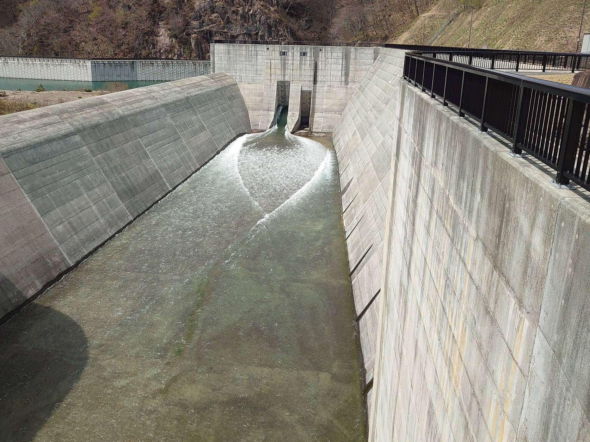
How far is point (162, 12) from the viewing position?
76605 mm

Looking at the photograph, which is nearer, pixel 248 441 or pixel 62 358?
pixel 248 441

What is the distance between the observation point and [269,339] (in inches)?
550

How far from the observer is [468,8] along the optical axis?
60.6 metres

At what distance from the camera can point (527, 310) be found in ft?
11.4

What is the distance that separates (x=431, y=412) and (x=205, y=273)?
12568mm

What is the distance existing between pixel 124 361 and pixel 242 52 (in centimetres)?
3518

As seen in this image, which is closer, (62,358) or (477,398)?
(477,398)

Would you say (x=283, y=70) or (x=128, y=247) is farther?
(x=283, y=70)

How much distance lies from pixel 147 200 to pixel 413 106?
17.0 metres

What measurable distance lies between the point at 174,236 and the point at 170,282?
3899 mm

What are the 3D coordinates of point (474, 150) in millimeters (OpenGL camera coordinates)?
(1795, 701, -4931)

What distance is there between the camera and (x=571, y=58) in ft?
63.1

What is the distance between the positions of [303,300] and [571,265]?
524 inches

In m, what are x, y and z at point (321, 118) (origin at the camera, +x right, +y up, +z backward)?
(2.28, 8.81, -42.19)

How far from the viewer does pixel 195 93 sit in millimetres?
34925

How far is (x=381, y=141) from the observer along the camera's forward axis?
22508mm

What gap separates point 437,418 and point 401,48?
31005 mm

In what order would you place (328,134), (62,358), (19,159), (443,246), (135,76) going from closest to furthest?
(443,246)
(62,358)
(19,159)
(328,134)
(135,76)

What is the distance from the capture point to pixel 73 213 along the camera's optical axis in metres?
18.8

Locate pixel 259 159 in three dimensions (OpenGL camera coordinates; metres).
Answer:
(-2.37, 4.15, -32.82)

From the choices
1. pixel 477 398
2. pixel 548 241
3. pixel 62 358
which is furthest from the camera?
pixel 62 358

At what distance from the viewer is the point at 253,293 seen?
16.2 metres
